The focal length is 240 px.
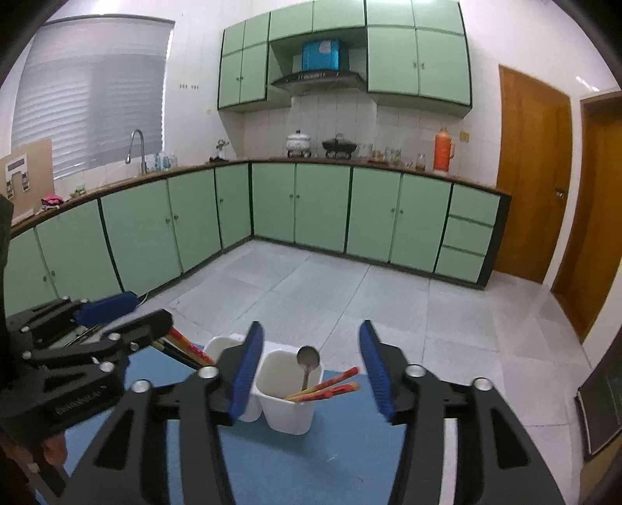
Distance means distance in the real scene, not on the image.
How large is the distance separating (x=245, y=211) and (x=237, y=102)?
3.692 feet

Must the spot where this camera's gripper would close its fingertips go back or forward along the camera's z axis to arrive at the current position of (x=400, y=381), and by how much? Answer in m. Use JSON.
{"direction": "back", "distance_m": 0.046}

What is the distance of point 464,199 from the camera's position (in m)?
1.350

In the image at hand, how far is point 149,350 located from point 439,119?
2.393 m

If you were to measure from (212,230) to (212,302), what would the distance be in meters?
0.669

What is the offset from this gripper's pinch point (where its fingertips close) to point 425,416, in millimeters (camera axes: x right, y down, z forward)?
(37, 14, -68)

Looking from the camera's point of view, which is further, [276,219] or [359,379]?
[276,219]

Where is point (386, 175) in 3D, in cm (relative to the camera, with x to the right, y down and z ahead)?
(52.7, -62.9, 154.3)

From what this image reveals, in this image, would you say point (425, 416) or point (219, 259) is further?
point (219, 259)

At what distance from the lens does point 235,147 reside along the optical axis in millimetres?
2418

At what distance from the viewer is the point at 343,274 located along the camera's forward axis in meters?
1.735

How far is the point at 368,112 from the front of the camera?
6.059ft

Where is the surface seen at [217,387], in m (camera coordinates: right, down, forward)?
(-0.036, 0.047, 0.077)

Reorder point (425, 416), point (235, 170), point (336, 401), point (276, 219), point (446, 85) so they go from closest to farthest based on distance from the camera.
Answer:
point (425, 416), point (336, 401), point (446, 85), point (235, 170), point (276, 219)

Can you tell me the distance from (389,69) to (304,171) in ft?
3.555

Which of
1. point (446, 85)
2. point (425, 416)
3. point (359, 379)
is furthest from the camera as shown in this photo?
point (446, 85)

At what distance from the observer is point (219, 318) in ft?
4.112

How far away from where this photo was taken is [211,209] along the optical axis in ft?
5.631

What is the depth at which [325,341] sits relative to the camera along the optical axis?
3.744 feet

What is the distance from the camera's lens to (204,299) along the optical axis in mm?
1394

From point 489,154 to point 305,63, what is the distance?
182.3cm

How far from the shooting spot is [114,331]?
9.6 cm

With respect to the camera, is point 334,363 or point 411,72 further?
point 411,72

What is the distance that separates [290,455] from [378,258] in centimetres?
171.5

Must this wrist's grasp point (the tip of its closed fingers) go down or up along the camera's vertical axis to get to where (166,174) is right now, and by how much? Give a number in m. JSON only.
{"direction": "up", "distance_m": 0.615}

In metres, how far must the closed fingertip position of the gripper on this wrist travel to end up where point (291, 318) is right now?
1.192

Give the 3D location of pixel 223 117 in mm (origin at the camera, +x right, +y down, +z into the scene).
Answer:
(-951, -1591, 2099)
